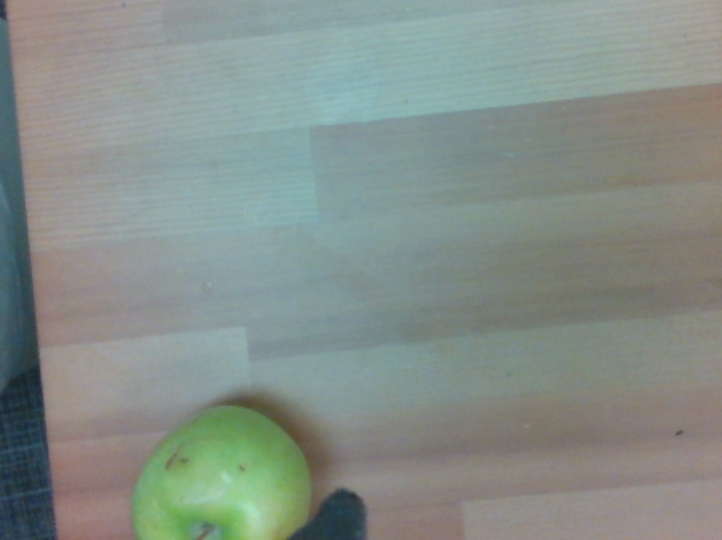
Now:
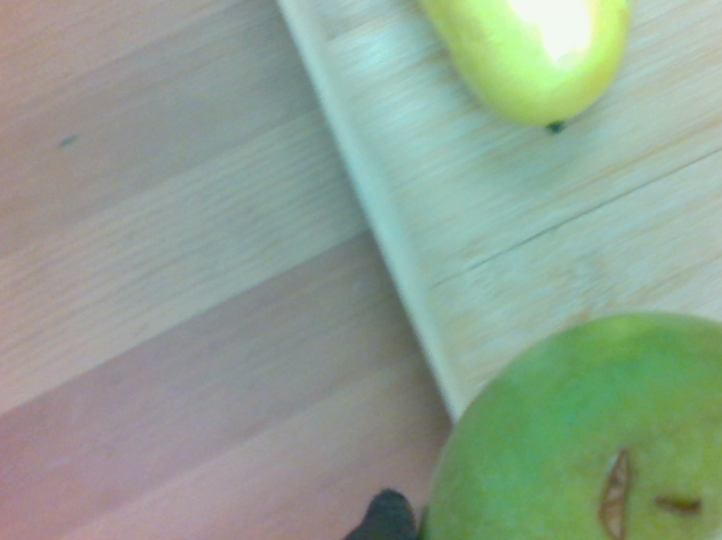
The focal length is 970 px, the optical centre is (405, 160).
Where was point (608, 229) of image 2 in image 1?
out of view
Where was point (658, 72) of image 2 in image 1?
out of view
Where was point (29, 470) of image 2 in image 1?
[486, 159]
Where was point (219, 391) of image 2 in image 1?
[626, 152]
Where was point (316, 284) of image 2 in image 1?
[718, 103]
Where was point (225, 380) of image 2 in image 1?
[633, 146]
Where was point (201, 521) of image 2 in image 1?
[588, 233]
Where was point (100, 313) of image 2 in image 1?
[563, 72]
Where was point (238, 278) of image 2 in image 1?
[664, 80]
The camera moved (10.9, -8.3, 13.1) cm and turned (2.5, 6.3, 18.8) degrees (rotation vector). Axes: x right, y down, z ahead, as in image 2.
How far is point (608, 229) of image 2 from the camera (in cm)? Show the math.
Match in image 1: out of view, so can't triangulate
Depth: about 32.5 cm
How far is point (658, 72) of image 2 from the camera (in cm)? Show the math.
Match in image 1: out of view, so can't triangulate
Depth: about 33.3 cm
